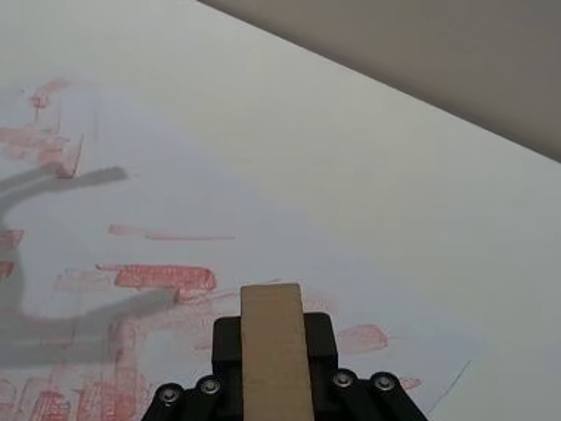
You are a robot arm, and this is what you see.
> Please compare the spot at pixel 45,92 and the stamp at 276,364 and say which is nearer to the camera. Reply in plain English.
Pretty sure it's the stamp at 276,364.
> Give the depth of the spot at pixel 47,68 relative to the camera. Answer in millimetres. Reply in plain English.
The depth is 356 millimetres.
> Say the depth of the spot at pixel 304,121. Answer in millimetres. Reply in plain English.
Close to 344 millimetres.
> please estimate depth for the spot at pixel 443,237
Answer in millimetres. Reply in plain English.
I'd say 285 millimetres.
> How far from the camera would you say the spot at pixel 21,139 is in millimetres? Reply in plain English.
Depth: 303 millimetres.
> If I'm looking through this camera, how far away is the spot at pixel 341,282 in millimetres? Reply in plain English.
I'd say 257 millimetres.
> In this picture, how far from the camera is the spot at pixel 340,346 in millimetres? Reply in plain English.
Depth: 232 millimetres.
